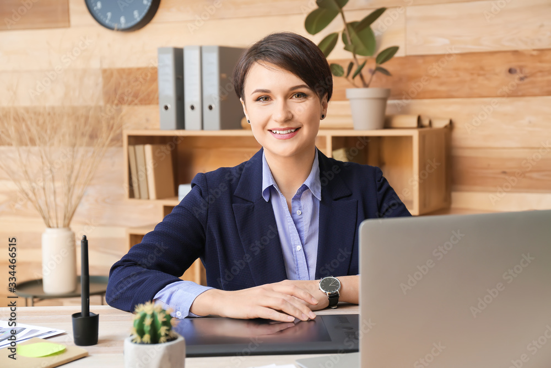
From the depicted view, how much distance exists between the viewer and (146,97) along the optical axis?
2.88 meters

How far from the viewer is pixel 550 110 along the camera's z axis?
224 centimetres

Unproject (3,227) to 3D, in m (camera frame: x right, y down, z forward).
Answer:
(-1.53, 0.24, 3.10)

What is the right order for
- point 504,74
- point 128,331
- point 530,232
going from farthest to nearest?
point 504,74 > point 128,331 > point 530,232

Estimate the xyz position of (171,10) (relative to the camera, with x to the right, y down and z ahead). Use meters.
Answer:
(-0.53, -0.88, 2.78)

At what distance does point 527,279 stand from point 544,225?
0.25 ft

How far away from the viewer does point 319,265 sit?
142 centimetres

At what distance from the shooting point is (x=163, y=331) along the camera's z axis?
2.42ft

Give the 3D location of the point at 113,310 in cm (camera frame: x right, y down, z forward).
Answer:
(-36, 28, 121)

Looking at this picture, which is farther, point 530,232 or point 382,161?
point 382,161

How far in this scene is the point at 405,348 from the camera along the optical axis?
2.28 ft

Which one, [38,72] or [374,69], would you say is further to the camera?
[38,72]

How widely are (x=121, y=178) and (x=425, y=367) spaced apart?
246 cm

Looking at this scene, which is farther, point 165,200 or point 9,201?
point 9,201

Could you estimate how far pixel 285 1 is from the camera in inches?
102

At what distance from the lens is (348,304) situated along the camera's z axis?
123 centimetres

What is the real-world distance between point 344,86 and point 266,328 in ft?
5.58

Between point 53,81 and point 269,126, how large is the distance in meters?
1.93

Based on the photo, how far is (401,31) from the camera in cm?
241

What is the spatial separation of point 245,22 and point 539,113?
1391mm

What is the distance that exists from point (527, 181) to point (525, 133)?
0.66ft

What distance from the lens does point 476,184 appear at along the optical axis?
2.39 m

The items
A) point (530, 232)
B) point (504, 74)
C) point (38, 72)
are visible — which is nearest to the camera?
point (530, 232)
